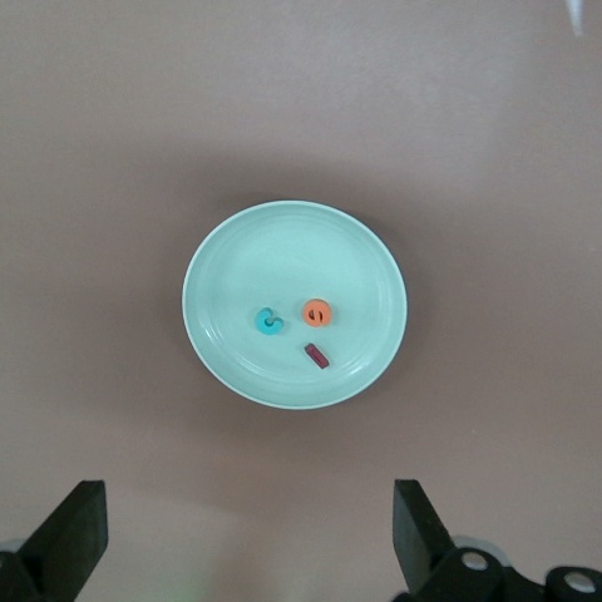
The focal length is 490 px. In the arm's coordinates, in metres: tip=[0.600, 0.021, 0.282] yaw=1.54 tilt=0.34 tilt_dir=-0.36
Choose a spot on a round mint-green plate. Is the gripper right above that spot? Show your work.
Round mint-green plate: pixel (240, 269)
Spot straight below the gripper: (306, 247)
Error right in the picture ≈ -0.059 m
Error up in the picture ≈ -0.021 m
Picture right, in the arm's axes = (cos(yaw), sin(yaw)) = (cos(1.54), sin(1.54)) = (0.031, 1.000)
Picture up, in the arm's axes = (-sin(yaw), cos(yaw)) = (-1.000, 0.031)
Move = error right * picture right + error up * picture up = -0.059 * (0.031, 1.000) + (-0.021) * (-1.000, 0.031) = (0.019, -0.060) m
New position = tip + move = (0.600, 0.021) + (0.019, -0.060) = (0.619, -0.039) m
Length of the move = sqrt(0.019^2 + (-0.060)^2) = 0.063 m
Lined up (within 0.02 m)? 0.063 >= 0.02, so no
